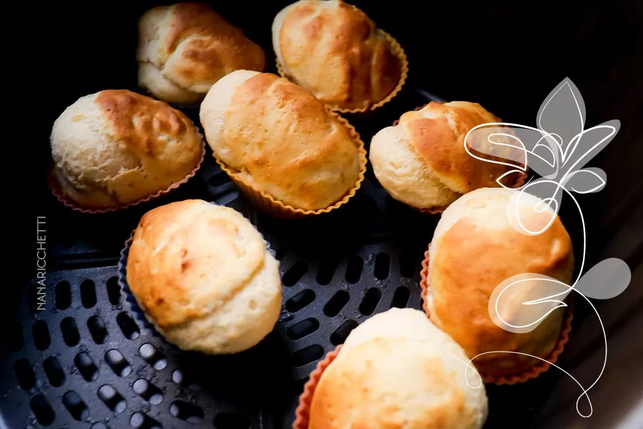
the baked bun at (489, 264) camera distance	26 cm.
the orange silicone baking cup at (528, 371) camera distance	27 cm.
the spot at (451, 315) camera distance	27 cm.
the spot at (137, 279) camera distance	28 cm.
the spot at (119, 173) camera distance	31 cm.
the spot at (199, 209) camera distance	29 cm.
